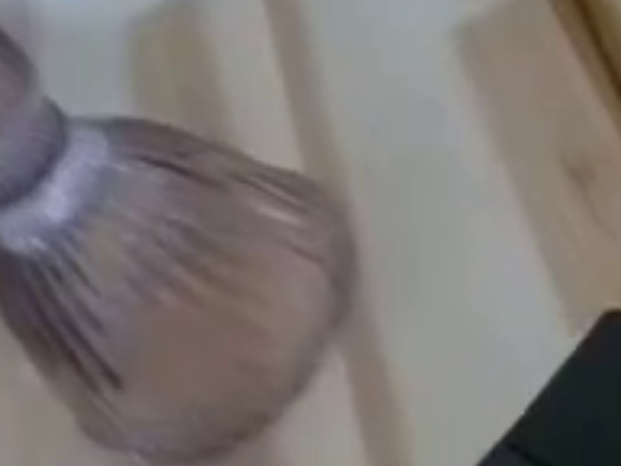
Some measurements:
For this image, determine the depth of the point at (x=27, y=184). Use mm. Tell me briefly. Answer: Roughly 185 mm.
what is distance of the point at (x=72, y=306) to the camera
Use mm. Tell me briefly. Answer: Somewhere near 204 mm.
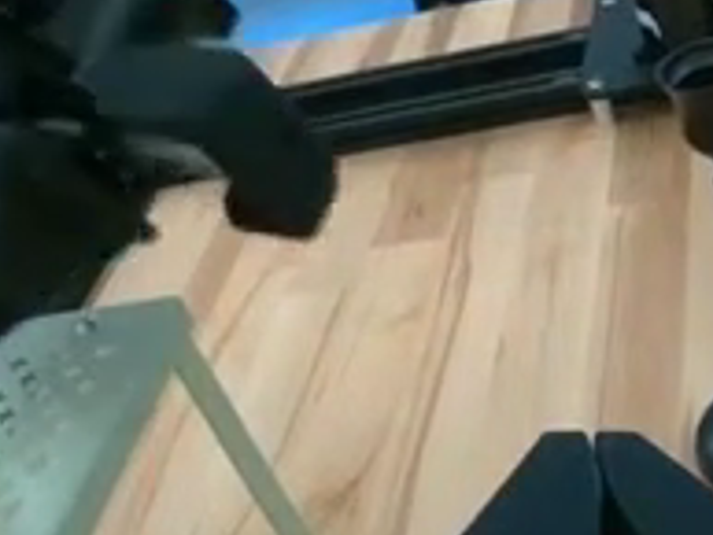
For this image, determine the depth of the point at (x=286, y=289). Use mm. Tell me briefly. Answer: Roughly 687 mm.
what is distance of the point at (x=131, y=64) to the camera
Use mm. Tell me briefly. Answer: Somewhere near 315 mm.
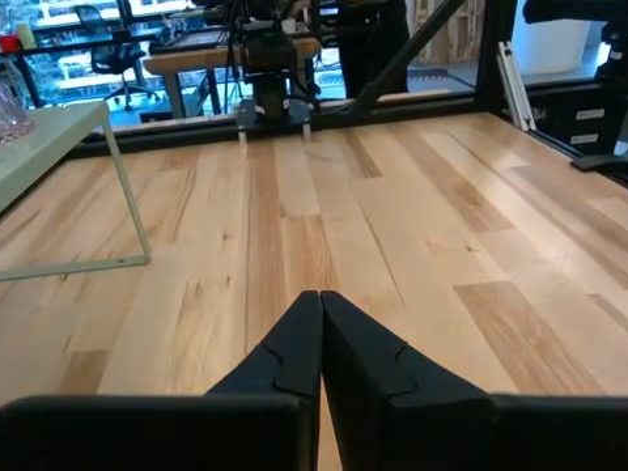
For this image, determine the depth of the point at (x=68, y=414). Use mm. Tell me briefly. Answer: Roughly 33 mm.
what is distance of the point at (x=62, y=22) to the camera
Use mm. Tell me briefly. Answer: Somewhere near 4156 mm.
